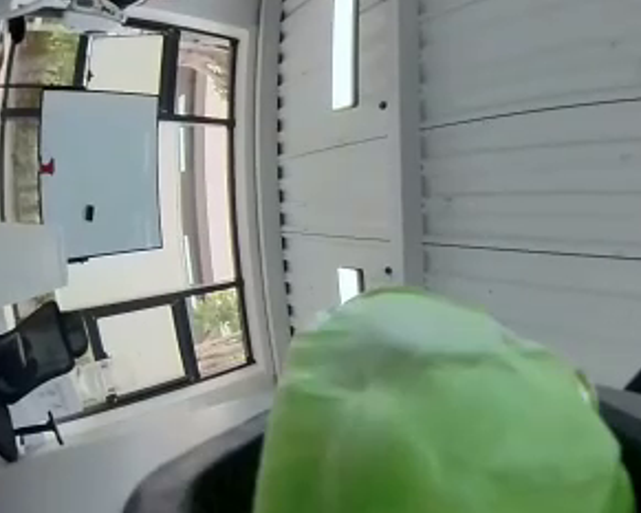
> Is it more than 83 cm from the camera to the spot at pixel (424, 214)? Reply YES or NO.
YES.
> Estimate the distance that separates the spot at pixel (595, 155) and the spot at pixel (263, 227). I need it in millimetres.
They're about 2937 mm apart.
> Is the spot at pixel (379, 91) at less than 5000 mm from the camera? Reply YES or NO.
YES.
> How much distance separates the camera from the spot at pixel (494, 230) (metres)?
It's about 1.591 m away.
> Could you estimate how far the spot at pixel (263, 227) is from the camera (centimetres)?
Its depth is about 342.8 cm.
